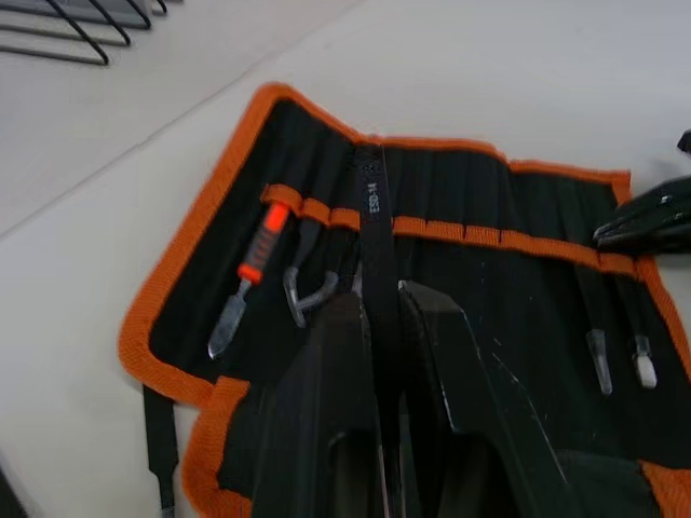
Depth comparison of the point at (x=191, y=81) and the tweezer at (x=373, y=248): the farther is the point at (x=191, y=81).
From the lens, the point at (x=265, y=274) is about 0.18 metres away.
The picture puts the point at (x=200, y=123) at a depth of 0.25 metres.
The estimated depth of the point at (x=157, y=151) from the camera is 0.24 metres.
